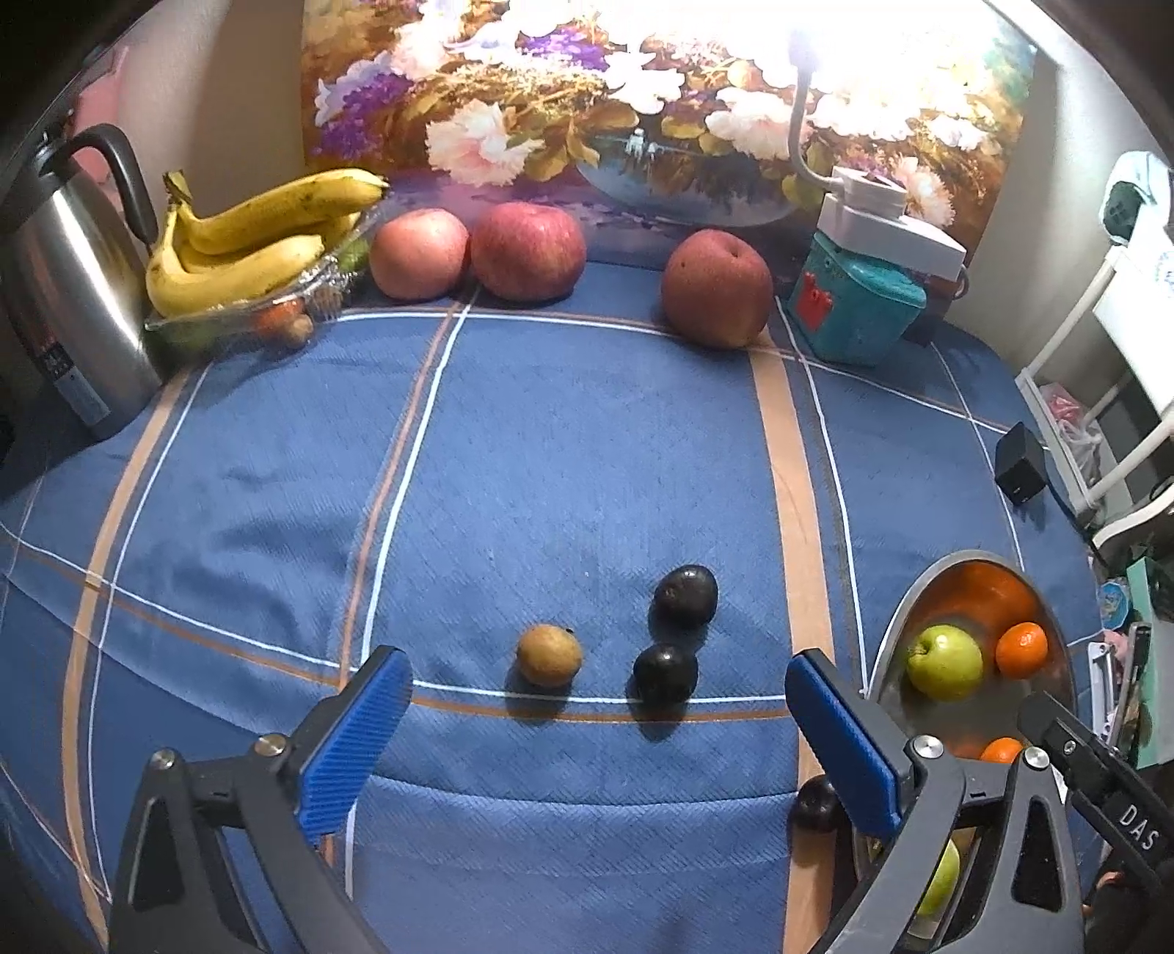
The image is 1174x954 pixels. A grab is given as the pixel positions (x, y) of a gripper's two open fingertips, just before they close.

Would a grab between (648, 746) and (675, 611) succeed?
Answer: No

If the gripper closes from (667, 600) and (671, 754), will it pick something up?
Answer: No

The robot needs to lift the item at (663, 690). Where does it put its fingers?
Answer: [[639, 626], [686, 724]]

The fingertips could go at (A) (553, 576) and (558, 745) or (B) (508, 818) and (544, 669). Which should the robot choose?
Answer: A

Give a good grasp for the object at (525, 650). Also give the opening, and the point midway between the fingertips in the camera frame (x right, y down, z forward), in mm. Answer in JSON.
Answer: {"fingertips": [[492, 653], [606, 663]], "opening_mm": 47, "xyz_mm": [-18, 58, 176]}

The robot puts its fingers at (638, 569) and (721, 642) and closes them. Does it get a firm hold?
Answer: Yes

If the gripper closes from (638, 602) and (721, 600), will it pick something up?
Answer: Yes

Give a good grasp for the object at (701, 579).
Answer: [[644, 564], [721, 641]]

